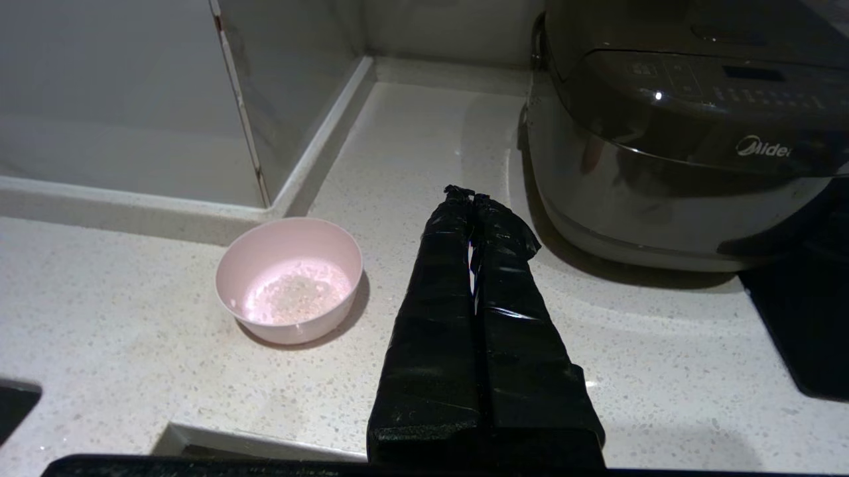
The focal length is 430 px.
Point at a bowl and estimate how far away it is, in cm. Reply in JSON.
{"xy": [290, 265], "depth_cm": 41.2}
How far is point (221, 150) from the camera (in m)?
0.368
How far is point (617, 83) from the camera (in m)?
0.320
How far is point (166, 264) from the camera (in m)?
0.417
